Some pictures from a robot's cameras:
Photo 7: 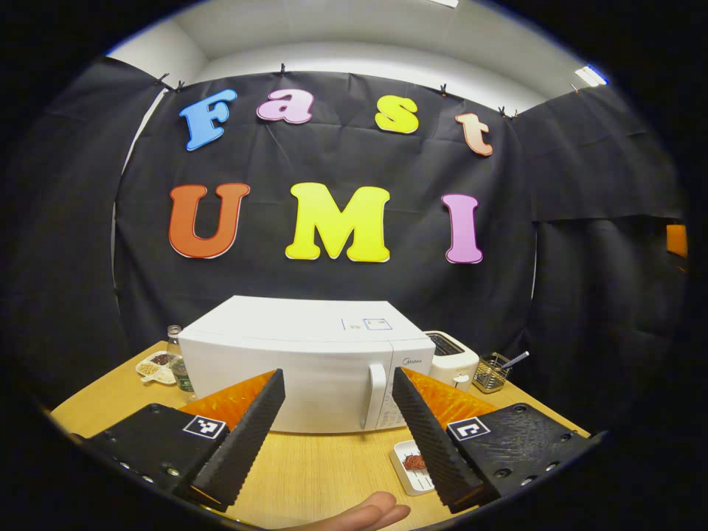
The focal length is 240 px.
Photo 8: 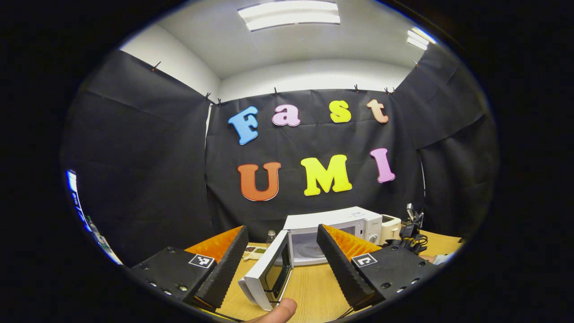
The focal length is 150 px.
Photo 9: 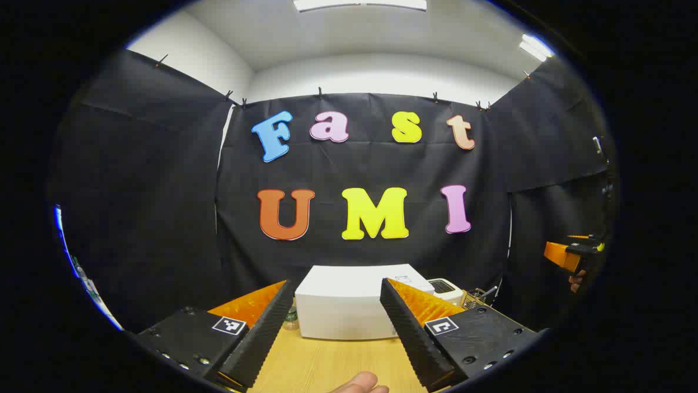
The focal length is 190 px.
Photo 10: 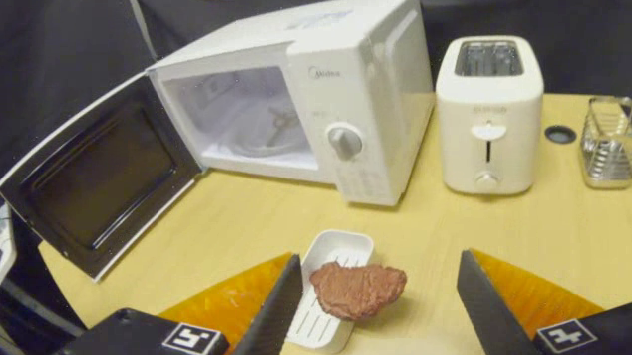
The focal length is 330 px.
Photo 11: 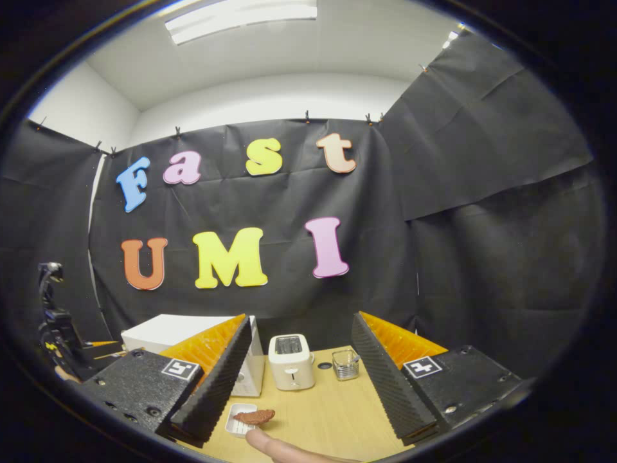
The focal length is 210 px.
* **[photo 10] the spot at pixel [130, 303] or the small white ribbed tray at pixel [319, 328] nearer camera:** small white ribbed tray at pixel [319, 328]
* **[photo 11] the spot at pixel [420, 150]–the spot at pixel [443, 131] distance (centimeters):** 18.2
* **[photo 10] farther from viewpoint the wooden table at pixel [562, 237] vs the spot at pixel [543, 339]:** wooden table at pixel [562, 237]
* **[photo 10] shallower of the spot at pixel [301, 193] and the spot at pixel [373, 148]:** spot at pixel [373, 148]
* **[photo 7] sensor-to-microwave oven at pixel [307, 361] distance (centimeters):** 28.9
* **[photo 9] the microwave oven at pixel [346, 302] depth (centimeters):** 41.4
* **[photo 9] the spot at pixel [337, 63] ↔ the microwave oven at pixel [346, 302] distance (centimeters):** 175.0
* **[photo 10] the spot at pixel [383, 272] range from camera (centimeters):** 27.3
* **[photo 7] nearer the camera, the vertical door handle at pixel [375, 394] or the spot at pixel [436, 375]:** vertical door handle at pixel [375, 394]
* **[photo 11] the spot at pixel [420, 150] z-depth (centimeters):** 80.5
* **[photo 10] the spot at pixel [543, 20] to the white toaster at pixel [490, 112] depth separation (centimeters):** 15.7
